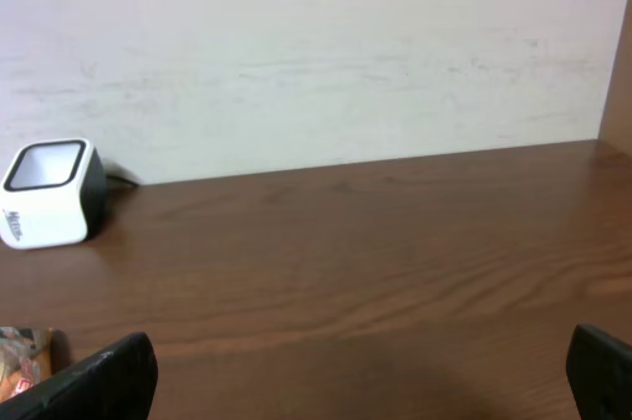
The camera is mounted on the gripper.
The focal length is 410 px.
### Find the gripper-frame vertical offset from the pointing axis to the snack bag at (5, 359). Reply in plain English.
Move the gripper 0.112 m down.

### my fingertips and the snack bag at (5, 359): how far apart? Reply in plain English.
0.273 m away.

